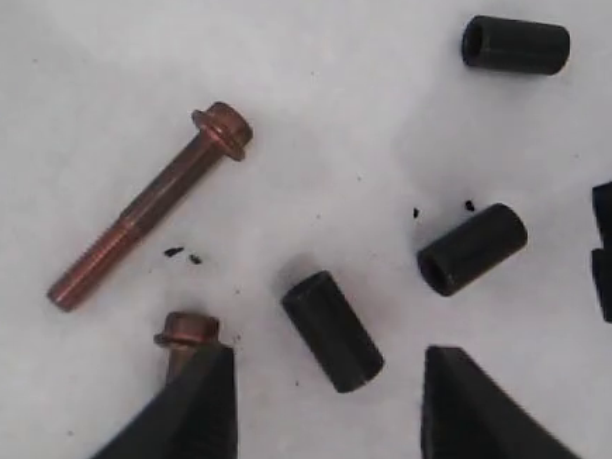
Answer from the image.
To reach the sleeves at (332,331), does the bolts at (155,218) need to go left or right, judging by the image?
Right

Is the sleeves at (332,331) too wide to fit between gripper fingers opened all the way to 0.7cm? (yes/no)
Yes

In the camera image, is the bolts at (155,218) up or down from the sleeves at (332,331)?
Up

